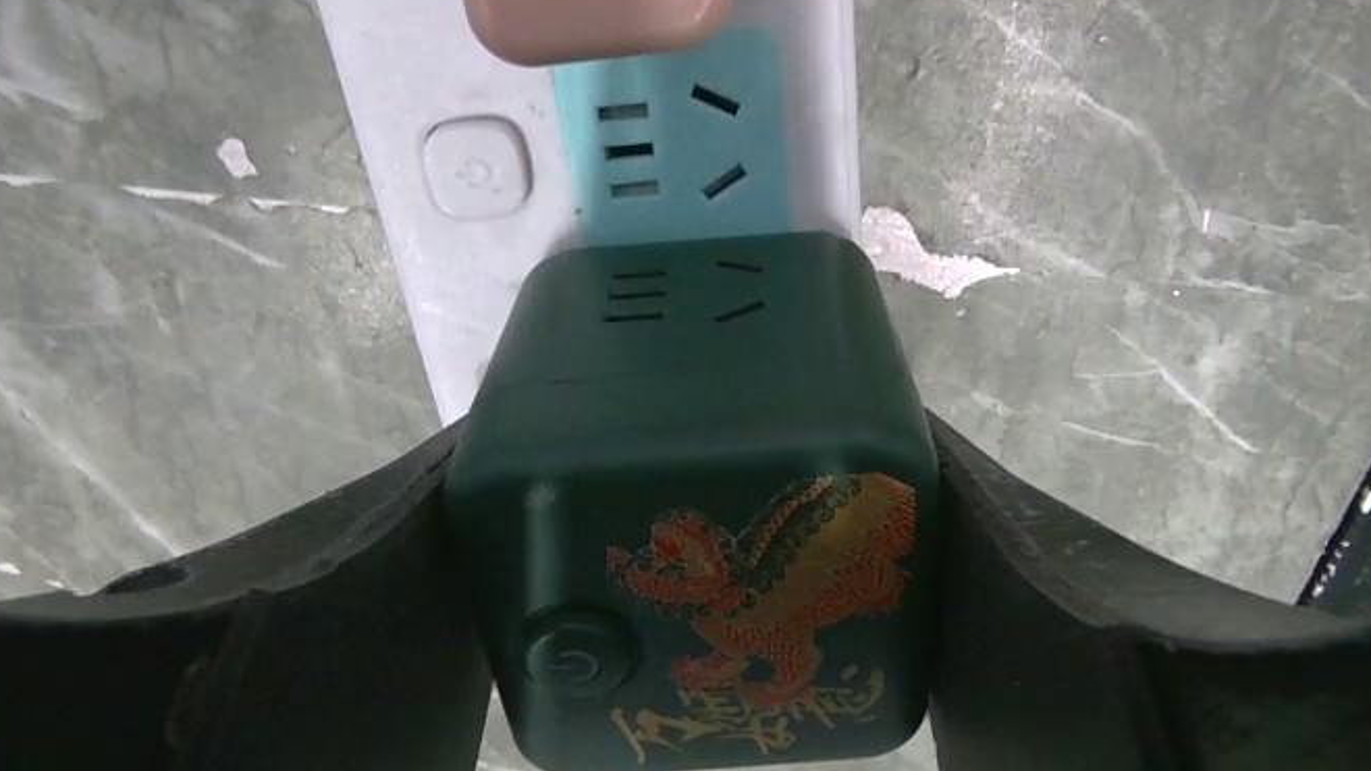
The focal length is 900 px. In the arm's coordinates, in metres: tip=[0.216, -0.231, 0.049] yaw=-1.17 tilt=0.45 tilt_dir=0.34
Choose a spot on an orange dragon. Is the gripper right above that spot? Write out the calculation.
Orange dragon: pixel (769, 585)
Going straight down, the gripper lands at: (715, 416)
Error right in the picture ≈ 0.007 m
Error up in the picture ≈ 0.008 m (measured in the arm's xy plane; from this camera angle, the point appears below the landing spot)
Picture right, in the arm's axes = (cos(yaw), sin(yaw)) = (cos(-1.17), sin(-1.17)) = (0.390, -0.921)
Picture up, in the arm's axes = (-sin(yaw), cos(yaw)) = (0.921, 0.390)
Move = error right · picture right + error up · picture up = 0.007 · (0.390, -0.921) + 0.008 · (0.921, 0.390) = (0.010, -0.003) m
New position = tip + move = (0.216, -0.231) + (0.010, -0.003) = (0.226, -0.234) m
Length of the move = √(0.010² + (-0.003)²) = 0.010 m
Lined up (within 0.02 m)? 0.010 < 0.02, so yes
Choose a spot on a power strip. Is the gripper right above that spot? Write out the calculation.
Power strip: pixel (458, 117)
Going straight down, the gripper lands at: (715, 416)
Error right in the picture ≈ -0.038 m
Error up in the picture ≈ 0.048 m
Picture right, in the arm's axes = (cos(yaw), sin(yaw)) = (cos(-1.17), sin(-1.17)) = (0.390, -0.921)
Picture up, in the arm's axes = (-sin(yaw), cos(yaw)) = (0.921, 0.390)
Move = error right · picture right + error up · picture up = -0.038 · (0.390, -0.921) + 0.048 · (0.921, 0.390) = (0.029, 0.054) m
New position = tip + move = (0.216, -0.231) + (0.029, 0.054) = (0.245, -0.177) m
Length of the move = √(0.029² + 0.054²) = 0.061 m
Lined up (within 0.02 m)? 0.061 ≥ 0.02, so no
